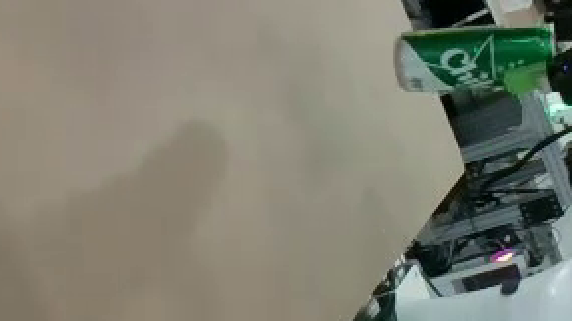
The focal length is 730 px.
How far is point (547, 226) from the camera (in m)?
2.585
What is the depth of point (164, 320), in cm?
46.9
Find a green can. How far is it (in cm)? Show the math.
Pixel: (477, 56)
Edges: (395, 59), (547, 59)
Span in pixels = 547 - 395 = 152 px
Physical span ≈ 12.5 cm
Distance from the camera = focal length · physical span / span in pixels = 730 · 12.5 / 152 = 60.0 cm
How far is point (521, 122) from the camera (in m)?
2.561
